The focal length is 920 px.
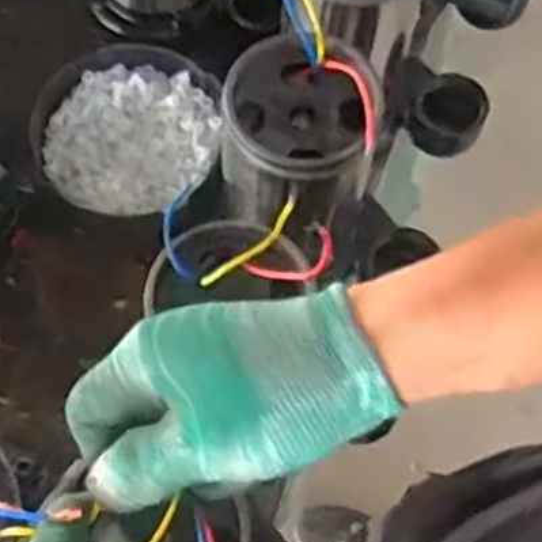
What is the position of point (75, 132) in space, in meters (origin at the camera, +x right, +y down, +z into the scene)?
(-0.150, -0.105, 0.702)

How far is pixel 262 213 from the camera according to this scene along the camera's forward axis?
1.863 feet

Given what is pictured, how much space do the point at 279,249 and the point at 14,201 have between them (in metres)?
0.246

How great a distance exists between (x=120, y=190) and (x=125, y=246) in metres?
0.041

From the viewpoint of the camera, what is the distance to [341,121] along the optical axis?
55.9 centimetres

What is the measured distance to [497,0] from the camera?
0.546 metres

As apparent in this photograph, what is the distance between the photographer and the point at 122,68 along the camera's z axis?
0.708 meters

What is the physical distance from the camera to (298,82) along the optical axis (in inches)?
22.30

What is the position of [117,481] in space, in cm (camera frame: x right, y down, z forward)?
(-6.0, 8.2, 34.7)

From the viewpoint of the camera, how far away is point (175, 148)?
2.265ft

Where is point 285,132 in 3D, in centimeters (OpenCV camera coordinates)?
(0.7, -7.9, 54.4)

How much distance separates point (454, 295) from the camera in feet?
1.125

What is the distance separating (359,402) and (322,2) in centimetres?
32.0

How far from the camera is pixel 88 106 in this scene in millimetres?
705

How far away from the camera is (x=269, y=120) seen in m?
0.549
